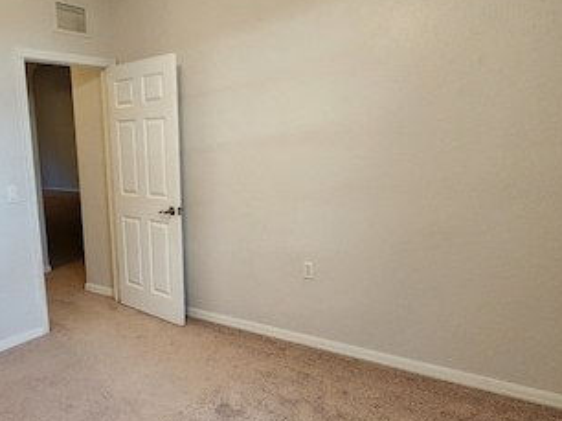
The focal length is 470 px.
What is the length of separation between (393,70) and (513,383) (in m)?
1.77

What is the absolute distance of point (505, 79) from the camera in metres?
2.62

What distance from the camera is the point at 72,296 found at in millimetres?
4027

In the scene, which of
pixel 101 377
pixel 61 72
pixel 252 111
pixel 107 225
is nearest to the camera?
pixel 101 377

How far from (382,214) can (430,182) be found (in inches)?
11.8

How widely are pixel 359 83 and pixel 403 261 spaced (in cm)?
105

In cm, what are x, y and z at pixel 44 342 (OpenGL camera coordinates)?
(-168, -94, -303)

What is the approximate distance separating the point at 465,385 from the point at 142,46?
311 cm

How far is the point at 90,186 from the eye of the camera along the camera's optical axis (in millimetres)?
4119

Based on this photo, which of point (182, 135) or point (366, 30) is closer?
point (366, 30)

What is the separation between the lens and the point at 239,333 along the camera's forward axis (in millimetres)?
3413

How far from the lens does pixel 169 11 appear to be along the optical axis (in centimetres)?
342

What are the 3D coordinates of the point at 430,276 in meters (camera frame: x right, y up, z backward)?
(0.78, -0.38, -2.88)

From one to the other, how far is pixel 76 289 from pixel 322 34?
3.12 metres

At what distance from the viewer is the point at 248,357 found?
3034 mm

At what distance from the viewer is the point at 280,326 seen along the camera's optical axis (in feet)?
11.0

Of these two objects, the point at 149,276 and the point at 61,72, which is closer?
the point at 149,276

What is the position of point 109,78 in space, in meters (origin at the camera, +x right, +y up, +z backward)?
(-1.38, 1.05, -3.62)

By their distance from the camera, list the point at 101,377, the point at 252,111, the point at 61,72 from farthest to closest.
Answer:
the point at 61,72, the point at 252,111, the point at 101,377

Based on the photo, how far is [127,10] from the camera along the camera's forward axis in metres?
3.58

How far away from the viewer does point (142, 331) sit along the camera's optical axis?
3.34m

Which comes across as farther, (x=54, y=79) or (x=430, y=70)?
(x=54, y=79)

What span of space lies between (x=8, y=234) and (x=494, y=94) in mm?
2942
